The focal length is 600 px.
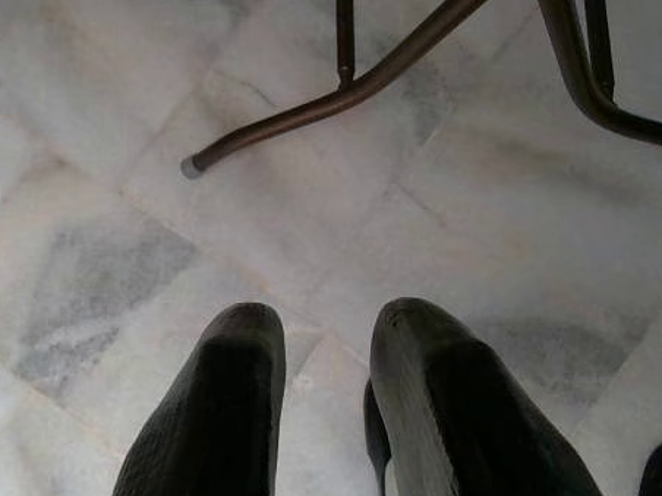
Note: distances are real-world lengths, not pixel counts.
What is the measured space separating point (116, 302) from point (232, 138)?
24.7 centimetres

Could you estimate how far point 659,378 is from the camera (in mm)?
667

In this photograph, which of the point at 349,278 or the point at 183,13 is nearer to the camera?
the point at 349,278

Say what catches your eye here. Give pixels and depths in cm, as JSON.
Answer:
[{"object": "pale marble-tile floor", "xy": [35, 223], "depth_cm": 74.1}]

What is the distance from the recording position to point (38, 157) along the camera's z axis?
2.527ft

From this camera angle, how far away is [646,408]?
2.163ft

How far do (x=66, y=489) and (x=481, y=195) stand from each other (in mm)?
597

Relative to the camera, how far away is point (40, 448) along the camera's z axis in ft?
2.188

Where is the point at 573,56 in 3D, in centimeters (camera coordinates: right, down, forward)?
(18.6, -14.8, 48.2)

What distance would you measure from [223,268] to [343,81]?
0.263m

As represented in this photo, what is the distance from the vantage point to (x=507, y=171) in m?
0.729

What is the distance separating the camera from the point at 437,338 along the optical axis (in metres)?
0.079

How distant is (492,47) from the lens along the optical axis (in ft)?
2.519

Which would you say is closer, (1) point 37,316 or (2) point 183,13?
(1) point 37,316

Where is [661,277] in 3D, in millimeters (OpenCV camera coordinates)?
(370, 34, 695)

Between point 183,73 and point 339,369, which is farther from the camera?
point 183,73

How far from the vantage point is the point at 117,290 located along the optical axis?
2.336ft

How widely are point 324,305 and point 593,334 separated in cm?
30.3
